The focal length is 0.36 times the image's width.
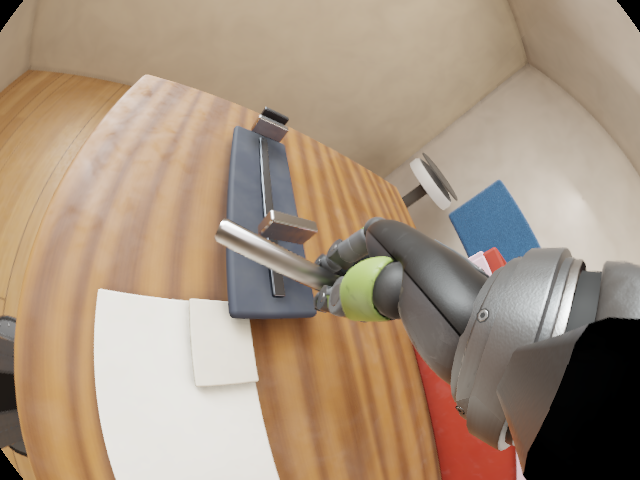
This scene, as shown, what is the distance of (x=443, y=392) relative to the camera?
0.983ft

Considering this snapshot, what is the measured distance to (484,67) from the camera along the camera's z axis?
1382 millimetres

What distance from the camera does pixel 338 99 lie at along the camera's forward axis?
1.677 metres

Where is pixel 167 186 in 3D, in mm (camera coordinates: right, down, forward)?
(-183, -64, 229)

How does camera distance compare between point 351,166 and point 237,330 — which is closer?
point 237,330

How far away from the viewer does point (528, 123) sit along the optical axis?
1.342 metres

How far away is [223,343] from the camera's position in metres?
0.179

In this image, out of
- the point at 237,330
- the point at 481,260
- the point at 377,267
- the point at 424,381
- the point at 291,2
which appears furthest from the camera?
the point at 291,2

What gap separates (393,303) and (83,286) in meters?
0.239

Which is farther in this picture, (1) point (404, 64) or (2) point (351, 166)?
(1) point (404, 64)

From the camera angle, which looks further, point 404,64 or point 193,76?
point 404,64

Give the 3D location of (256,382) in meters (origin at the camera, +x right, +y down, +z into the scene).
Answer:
(-0.062, 0.139, 0.188)

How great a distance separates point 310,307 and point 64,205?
29.7 centimetres

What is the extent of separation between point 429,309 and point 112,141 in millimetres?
363

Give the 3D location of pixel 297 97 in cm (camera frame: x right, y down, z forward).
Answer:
(-18.0, -114.3, 159.6)

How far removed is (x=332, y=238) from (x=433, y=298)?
0.321 metres

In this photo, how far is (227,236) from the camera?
0.142 meters

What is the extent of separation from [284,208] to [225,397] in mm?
231

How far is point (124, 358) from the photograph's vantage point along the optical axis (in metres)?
0.119

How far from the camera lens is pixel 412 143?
224.7 centimetres

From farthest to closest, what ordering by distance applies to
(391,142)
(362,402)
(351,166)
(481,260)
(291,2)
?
(391,142) → (291,2) → (351,166) → (481,260) → (362,402)

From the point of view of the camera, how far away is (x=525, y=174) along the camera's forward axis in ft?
4.602

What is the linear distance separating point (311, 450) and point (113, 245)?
29.0 cm
